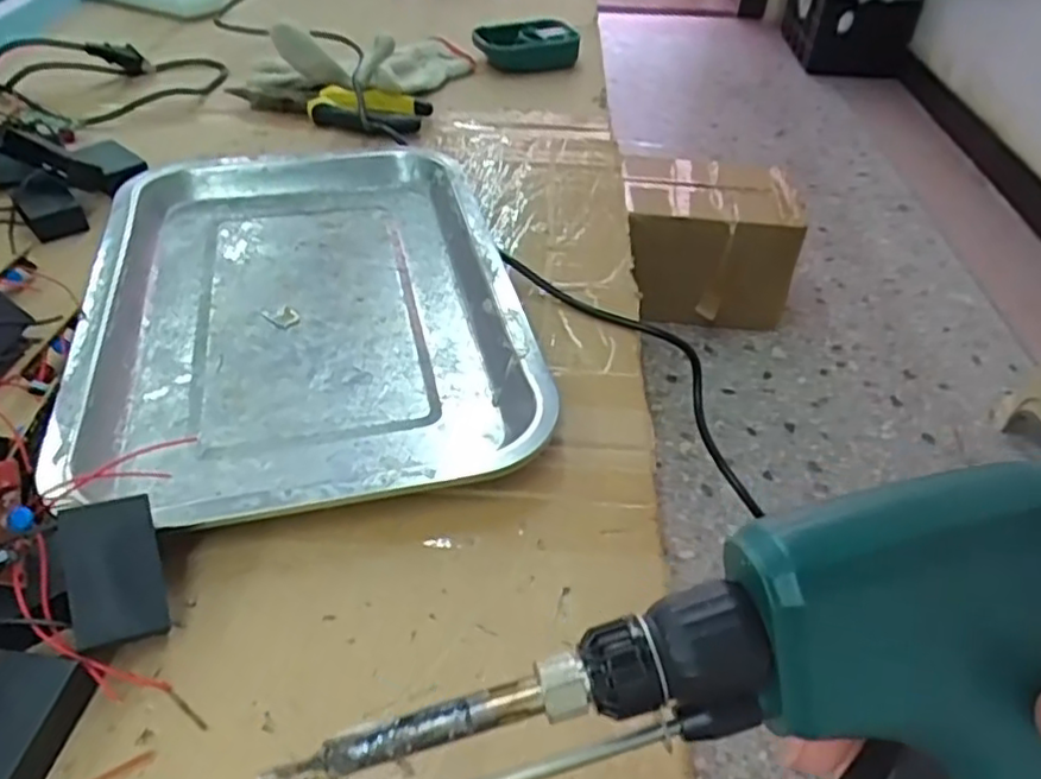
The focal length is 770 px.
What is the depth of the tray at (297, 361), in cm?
40.9
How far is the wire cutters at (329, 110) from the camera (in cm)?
60.5
